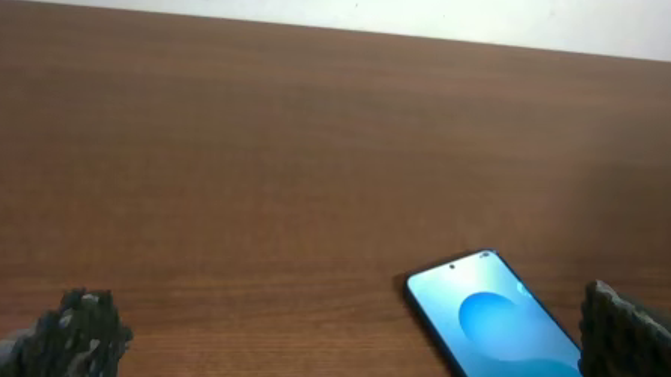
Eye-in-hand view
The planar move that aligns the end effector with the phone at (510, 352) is 8.8 cm to the right and 15.6 cm down.
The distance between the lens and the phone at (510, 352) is 27.6 cm.
